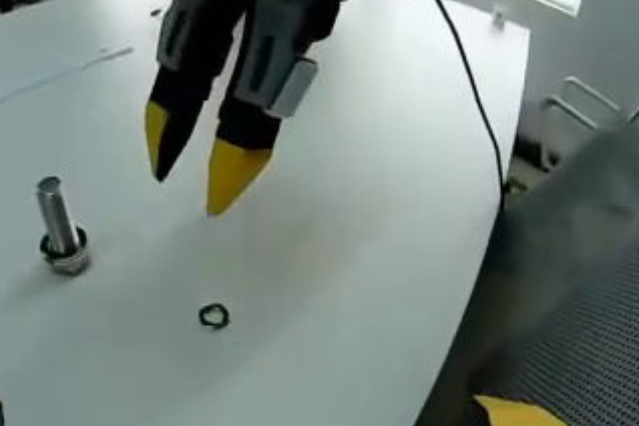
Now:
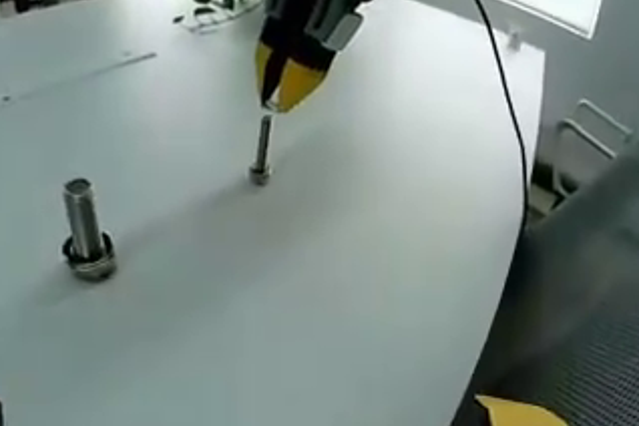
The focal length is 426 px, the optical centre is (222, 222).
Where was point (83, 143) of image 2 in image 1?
[60, 142]
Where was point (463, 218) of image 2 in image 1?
[439, 199]
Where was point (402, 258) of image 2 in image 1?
[376, 241]
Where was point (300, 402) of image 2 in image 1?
[270, 387]
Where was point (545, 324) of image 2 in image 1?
[523, 304]
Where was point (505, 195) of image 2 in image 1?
[484, 175]
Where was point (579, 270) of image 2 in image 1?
[557, 248]
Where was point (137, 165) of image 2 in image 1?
[113, 161]
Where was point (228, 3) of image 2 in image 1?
out of view
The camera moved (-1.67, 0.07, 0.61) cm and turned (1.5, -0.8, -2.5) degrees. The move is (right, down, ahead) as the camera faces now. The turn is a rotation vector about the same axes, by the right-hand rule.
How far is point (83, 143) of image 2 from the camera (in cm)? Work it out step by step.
Same point in image 1: (60, 142)
Lens distortion: too large to triangulate
Estimated depth ≈ 41.8 cm
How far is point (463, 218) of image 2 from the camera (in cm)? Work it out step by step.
Same point in image 1: (439, 199)
Lens distortion: too large to triangulate
Estimated depth ≈ 36.0 cm
